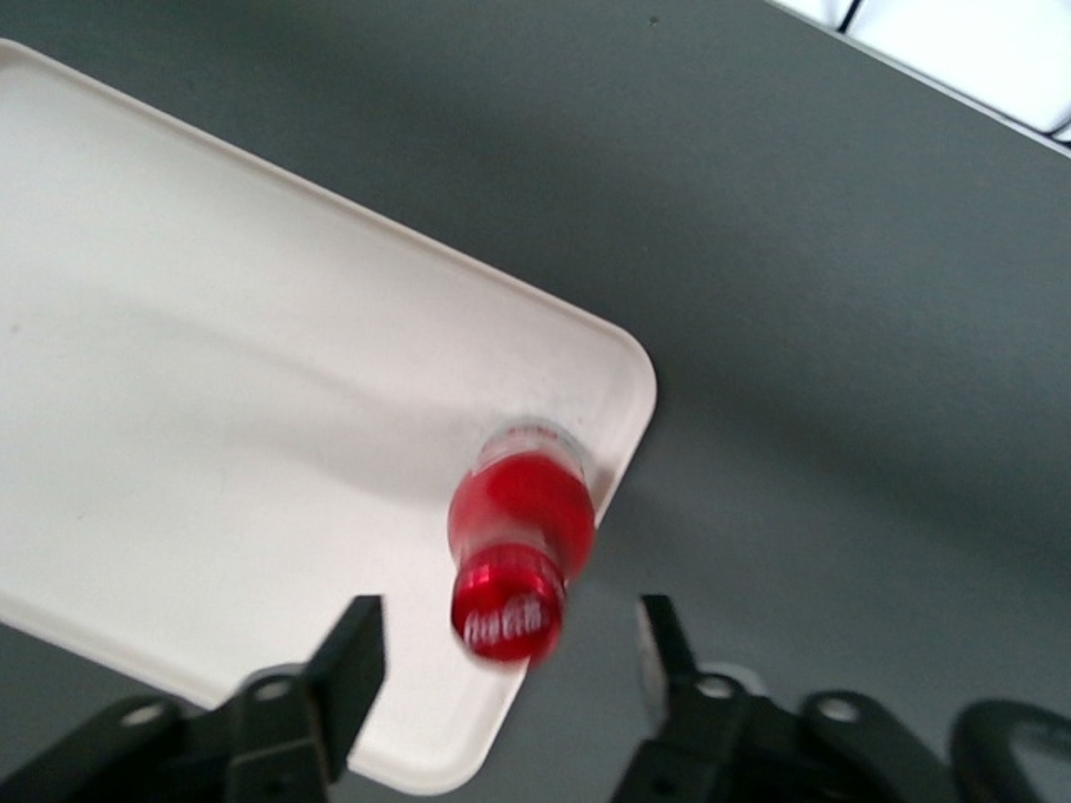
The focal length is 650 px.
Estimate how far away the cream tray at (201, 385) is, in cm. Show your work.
Real size ≈ 27.5 cm
Edge pixels: (135, 679), (339, 198)
Apparent size = √((339 - 135)² + (679 - 198)²) = 522 px
Distance = focal length · real size / apparent size = 650 · 27.5 / 522 = 34.2 cm
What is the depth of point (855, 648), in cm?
34.8
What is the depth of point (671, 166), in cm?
32.1
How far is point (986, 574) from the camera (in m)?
0.346
